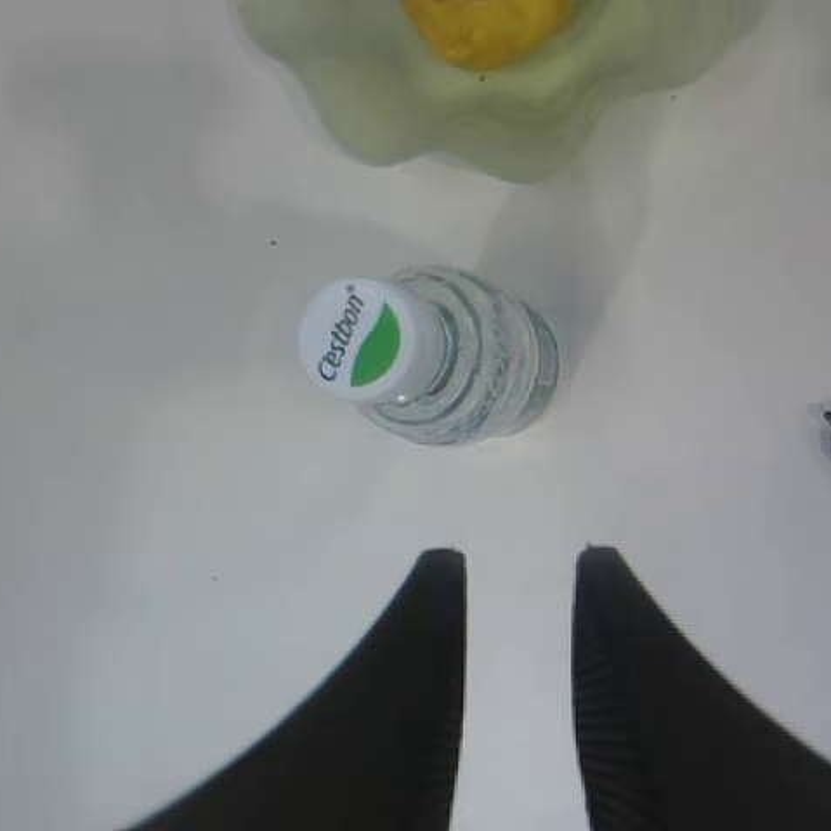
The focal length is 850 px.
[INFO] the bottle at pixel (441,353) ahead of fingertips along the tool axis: 10.8 centimeters.
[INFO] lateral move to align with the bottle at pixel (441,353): Left: 1.9 centimeters.
